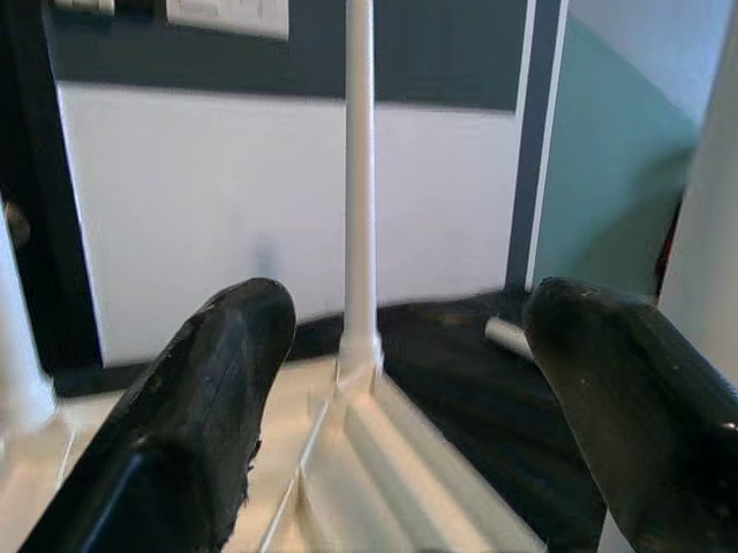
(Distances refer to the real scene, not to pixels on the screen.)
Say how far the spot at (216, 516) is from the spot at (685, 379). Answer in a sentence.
The vector from the spot at (216, 516) to the spot at (685, 379) has a length of 0.067 meters.

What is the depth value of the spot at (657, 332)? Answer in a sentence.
From the lens, the spot at (657, 332) is about 0.068 meters away.

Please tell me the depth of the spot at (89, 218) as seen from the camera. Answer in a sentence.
Relative to the camera, the spot at (89, 218) sits at a depth of 0.574 meters.

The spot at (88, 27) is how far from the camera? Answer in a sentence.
The depth of the spot at (88, 27) is 0.526 meters.

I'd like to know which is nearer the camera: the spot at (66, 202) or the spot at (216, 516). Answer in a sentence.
When the spot at (66, 202) and the spot at (216, 516) are compared by distance to the camera, the closer is the spot at (216, 516).

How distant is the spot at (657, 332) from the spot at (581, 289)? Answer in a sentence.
The estimated distance from the spot at (657, 332) to the spot at (581, 289) is 0.019 meters.

